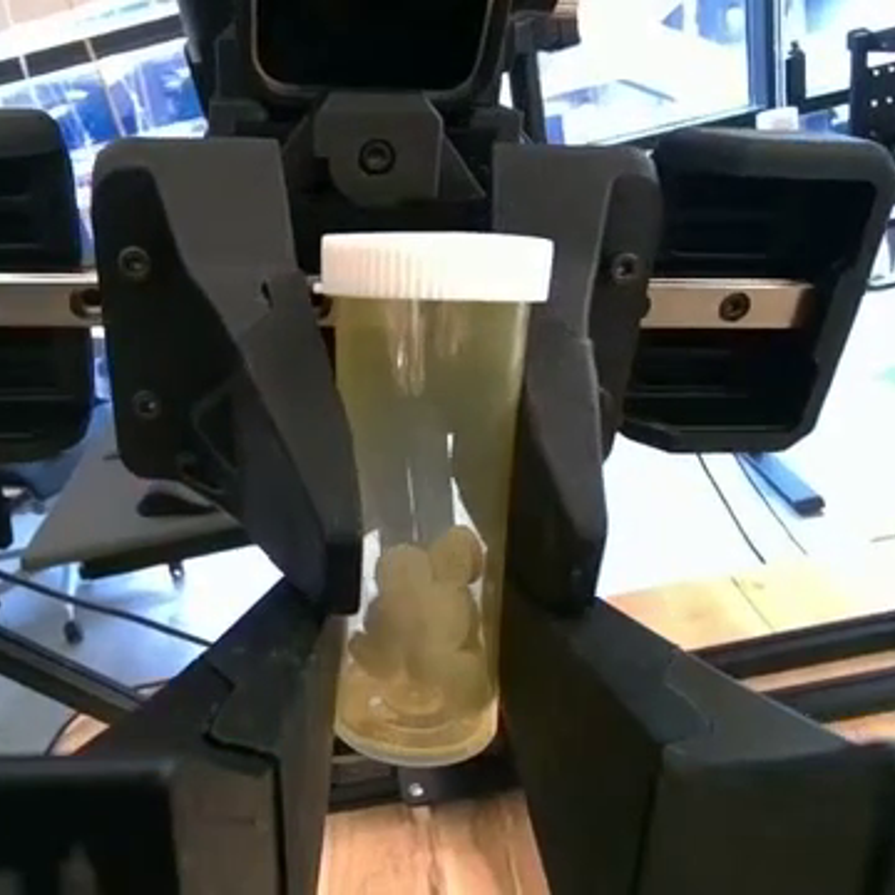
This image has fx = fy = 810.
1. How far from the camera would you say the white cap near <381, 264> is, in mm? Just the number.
90
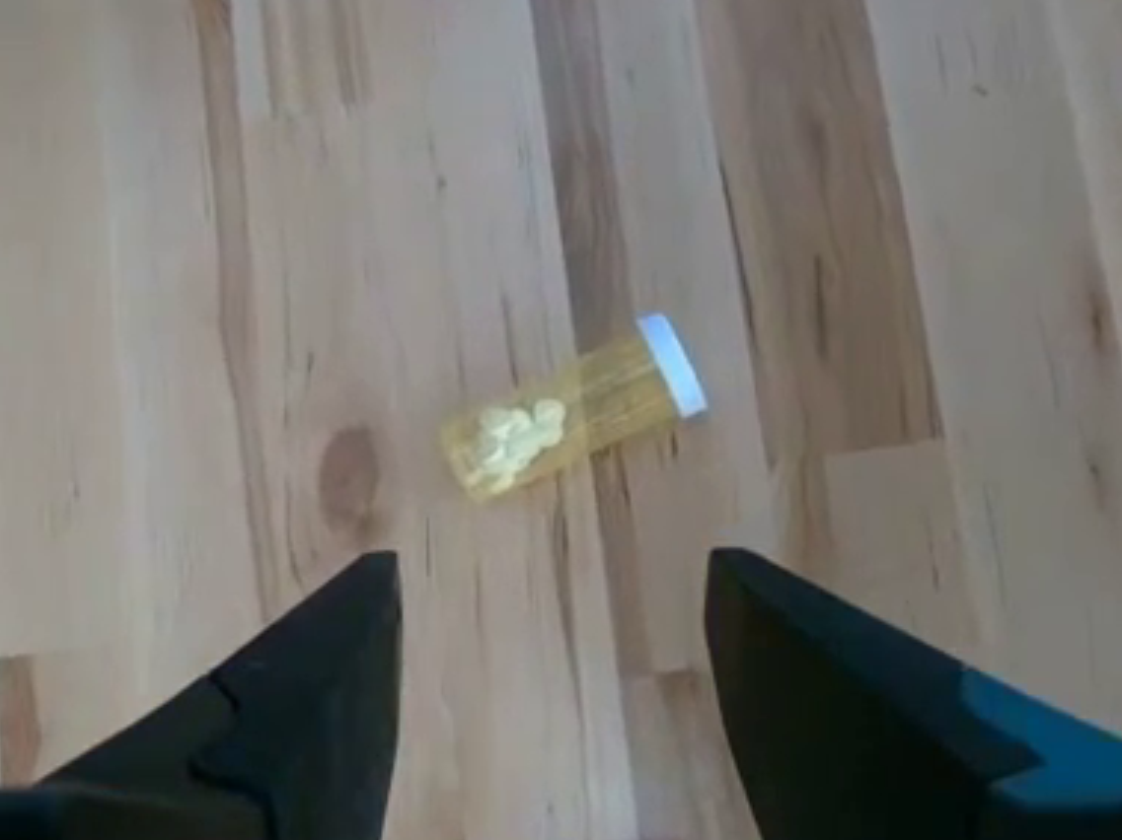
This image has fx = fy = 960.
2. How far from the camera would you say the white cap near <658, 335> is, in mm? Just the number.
228
